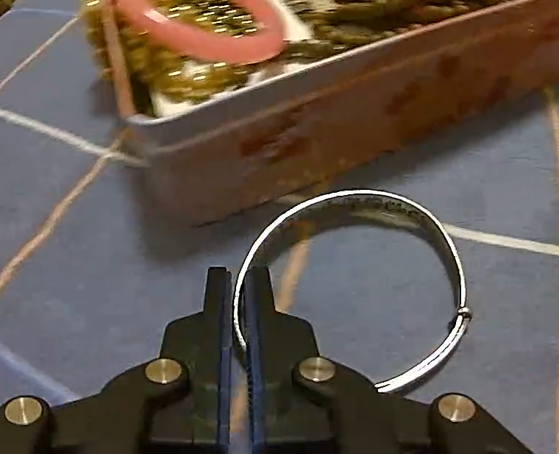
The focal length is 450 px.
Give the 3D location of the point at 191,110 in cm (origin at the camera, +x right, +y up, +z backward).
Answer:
(-2.4, 3.1, -11.7)

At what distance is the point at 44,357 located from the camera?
0.122 meters

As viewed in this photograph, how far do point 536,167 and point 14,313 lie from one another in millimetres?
192

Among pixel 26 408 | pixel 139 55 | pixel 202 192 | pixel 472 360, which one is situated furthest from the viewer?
pixel 139 55

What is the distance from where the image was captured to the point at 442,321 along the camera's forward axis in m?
0.126

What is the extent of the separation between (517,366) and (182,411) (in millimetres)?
94

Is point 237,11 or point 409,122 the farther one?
point 237,11

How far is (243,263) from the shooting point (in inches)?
5.70

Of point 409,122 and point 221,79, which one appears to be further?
point 221,79

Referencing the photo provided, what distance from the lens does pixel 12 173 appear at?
170 mm

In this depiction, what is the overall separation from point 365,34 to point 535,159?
9.5 centimetres

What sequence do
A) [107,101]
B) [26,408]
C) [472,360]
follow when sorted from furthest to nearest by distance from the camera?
[107,101]
[472,360]
[26,408]

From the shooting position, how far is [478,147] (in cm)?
15.8

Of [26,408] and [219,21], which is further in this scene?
[219,21]

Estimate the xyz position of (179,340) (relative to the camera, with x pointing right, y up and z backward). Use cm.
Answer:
(-2.1, -2.5, -9.4)

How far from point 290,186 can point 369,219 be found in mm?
29

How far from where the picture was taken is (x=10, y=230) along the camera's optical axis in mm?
152

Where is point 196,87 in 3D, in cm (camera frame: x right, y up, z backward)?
(-3.6, 5.9, -18.5)

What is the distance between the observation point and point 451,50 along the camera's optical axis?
0.440 ft

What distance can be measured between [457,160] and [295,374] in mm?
110

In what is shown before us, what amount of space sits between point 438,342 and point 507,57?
0.106m

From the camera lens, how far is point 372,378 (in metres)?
0.119

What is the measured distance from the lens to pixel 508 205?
144 millimetres
